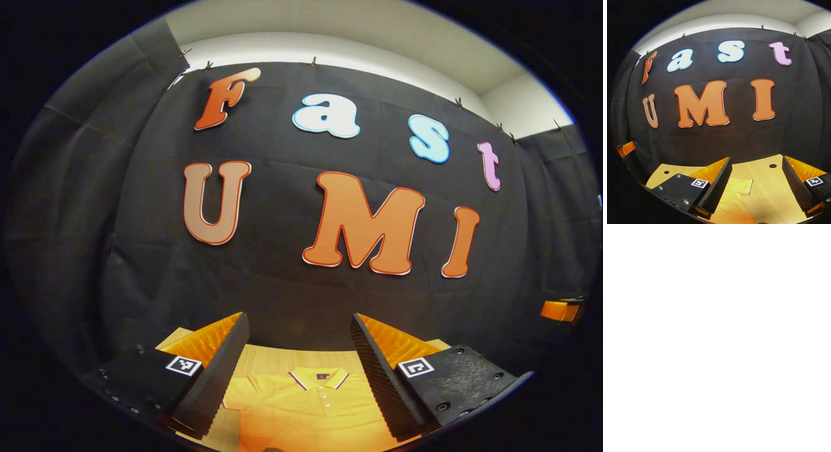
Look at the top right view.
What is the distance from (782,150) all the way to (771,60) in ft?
2.617

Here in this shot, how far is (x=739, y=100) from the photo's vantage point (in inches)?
23.27

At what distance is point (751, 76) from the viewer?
0.571 m

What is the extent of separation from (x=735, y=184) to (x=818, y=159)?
2.479 ft

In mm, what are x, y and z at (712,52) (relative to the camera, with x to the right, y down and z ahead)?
(-91, -465, 588)

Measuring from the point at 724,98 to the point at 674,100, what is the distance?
1.127 ft

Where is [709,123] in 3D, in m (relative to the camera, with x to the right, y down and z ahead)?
(-0.059, 0.076, 0.617)

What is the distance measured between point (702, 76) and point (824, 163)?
4.030 feet

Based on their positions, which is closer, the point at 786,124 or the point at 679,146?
the point at 786,124

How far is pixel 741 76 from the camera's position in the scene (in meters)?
0.576

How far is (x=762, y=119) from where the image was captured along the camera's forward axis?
596 millimetres

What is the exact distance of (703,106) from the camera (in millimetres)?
606

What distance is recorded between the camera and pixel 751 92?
22.88 inches

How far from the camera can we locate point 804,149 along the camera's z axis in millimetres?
544

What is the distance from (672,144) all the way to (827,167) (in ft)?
4.262

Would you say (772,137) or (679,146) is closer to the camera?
(772,137)

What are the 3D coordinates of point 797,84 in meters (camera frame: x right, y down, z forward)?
(0.553, -0.243, 0.542)

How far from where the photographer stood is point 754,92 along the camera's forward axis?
1.900ft

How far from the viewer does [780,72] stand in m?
0.550

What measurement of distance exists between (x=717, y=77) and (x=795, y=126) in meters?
0.677

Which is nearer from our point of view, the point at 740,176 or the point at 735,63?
the point at 740,176
